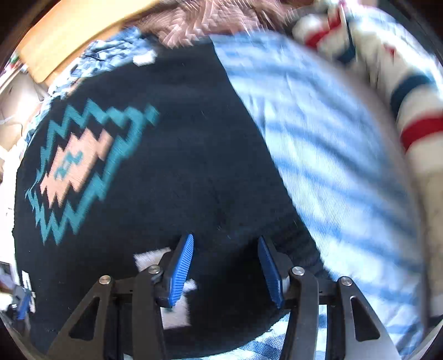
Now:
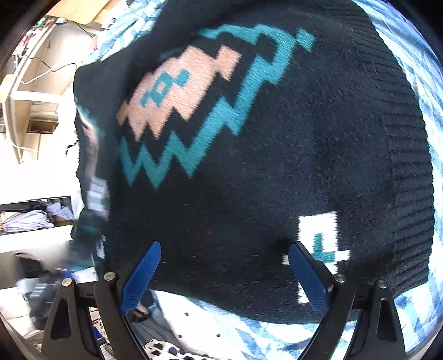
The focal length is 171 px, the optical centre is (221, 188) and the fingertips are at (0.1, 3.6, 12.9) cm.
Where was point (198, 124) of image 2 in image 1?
[81, 194]
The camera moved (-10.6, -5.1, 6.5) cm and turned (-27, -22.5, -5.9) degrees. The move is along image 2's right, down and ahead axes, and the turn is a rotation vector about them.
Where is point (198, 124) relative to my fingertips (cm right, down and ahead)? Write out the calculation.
In image 1: (81, 194)
Lens distortion: too large to triangulate
Estimated depth ≈ 14.4 cm
Right of the camera ≈ -2.1 cm
Down from the camera ≈ -5.7 cm
Offset = (right, down, depth) - fingertips = (-2.1, -5.7, 14.4) - (0.1, 3.6, 12.9) = (-2.2, -9.3, 1.5) cm
Between the fingers? no
